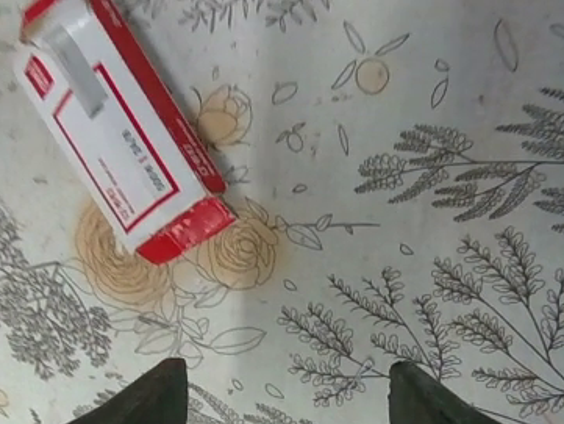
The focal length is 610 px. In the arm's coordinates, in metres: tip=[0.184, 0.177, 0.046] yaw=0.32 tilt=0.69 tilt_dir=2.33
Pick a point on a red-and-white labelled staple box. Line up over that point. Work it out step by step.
Red-and-white labelled staple box: at (94, 89)
Spot straight below the gripper: (335, 326)
Offset right in the picture: about -0.067 m
Offset up in the picture: about 0.071 m
Picture right, in the arm's axes = (cos(yaw), sin(yaw)) = (cos(0.32), sin(0.32)) = (0.949, 0.315)
Picture up, in the arm's axes = (-sin(yaw), cos(yaw)) = (-0.315, 0.949)
Move = offset right * picture right + offset up * picture up = -0.067 * (0.949, 0.315) + 0.071 * (-0.315, 0.949) = (-0.086, 0.046) m
Target = tip + move = (0.184, 0.177) + (-0.086, 0.046) = (0.098, 0.223) m
Length of the move = sqrt((-0.086)^2 + 0.046^2) = 0.098 m
Lined up before the move (within 0.02 m)? 0.098 >= 0.02, so no
